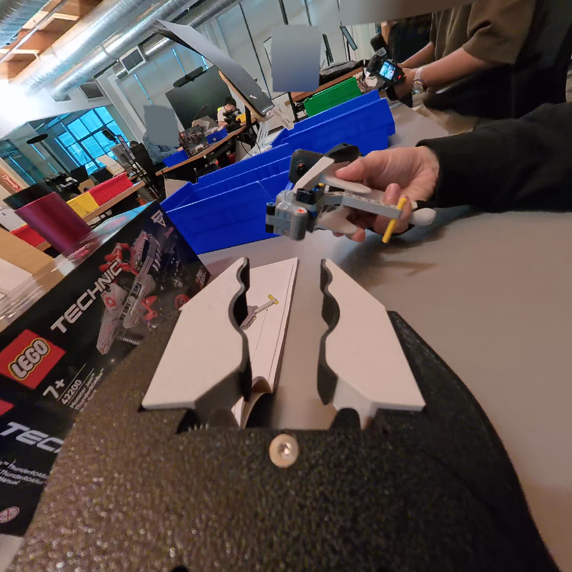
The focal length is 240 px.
When you look at this photo, can you tell me which of the two, the maroon cup at 52,222 or the open instruction booklet at 272,315, is positioned farther away from the camera that took it?
The maroon cup
If I'm looking through this camera, how far away is the grey table at 464,325? Round it. Don't use digits.
Nineteen centimetres
Guess how far the point at 212,256 is from the lens. Round it. Don't use digits.
Forty-seven centimetres
From the camera, how far is the grey lego assembly at 289,215? Round it. Don't use digits.
Nineteen centimetres
